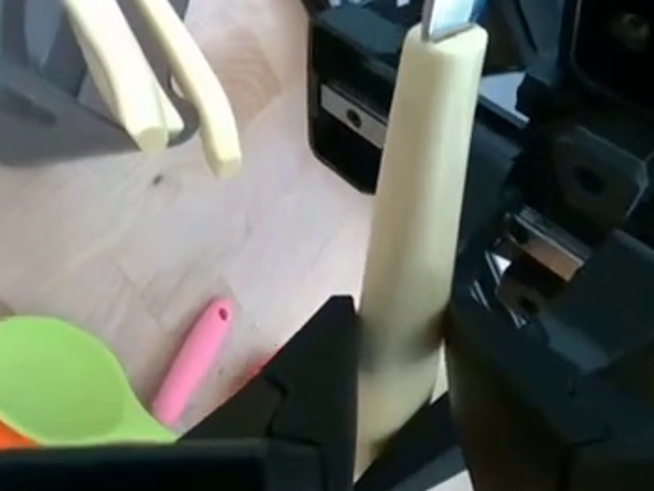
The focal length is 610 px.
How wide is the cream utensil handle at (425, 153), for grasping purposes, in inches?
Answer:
0.5 in.
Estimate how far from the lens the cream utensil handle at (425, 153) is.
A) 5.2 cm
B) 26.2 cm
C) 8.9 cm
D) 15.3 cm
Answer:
C
